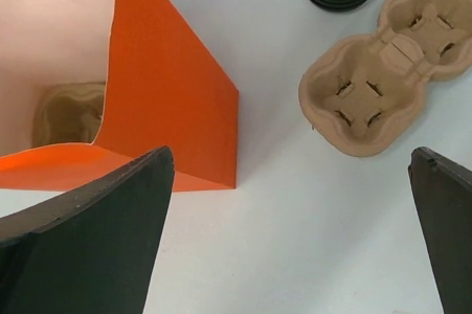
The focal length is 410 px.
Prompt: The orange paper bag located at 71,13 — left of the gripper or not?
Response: Yes.

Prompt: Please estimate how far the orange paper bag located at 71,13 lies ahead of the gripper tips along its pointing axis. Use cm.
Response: 16.5

